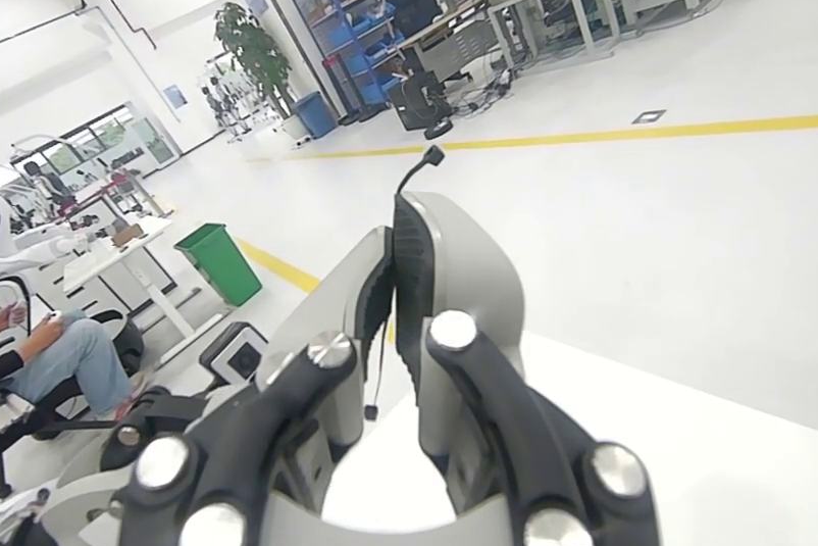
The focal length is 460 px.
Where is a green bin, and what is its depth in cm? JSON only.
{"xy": [208, 247], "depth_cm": 248.2}
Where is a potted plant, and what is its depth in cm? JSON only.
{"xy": [240, 34], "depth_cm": 535.7}
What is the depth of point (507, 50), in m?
3.933
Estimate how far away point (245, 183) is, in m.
5.506
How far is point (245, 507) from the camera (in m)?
0.062
